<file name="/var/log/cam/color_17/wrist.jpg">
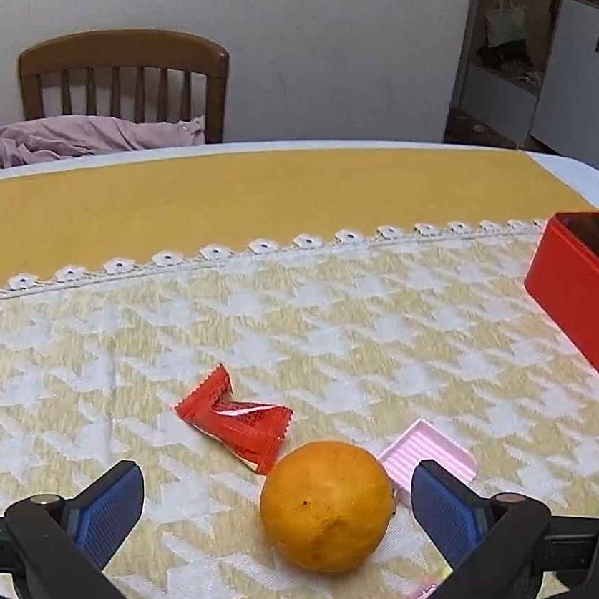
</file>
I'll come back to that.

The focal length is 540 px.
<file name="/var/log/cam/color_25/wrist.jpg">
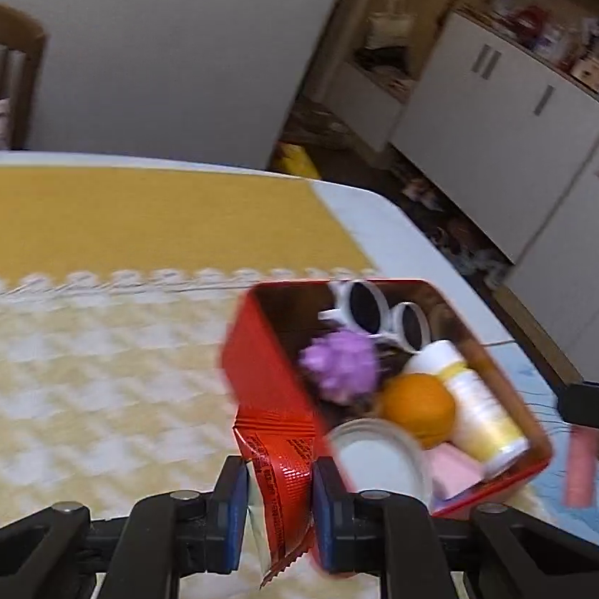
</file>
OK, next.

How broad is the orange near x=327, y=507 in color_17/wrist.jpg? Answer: 0.052 m
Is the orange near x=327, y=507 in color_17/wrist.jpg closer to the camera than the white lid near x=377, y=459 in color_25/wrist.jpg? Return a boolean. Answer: true
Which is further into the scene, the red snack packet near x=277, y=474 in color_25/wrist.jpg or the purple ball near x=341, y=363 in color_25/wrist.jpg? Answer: the purple ball
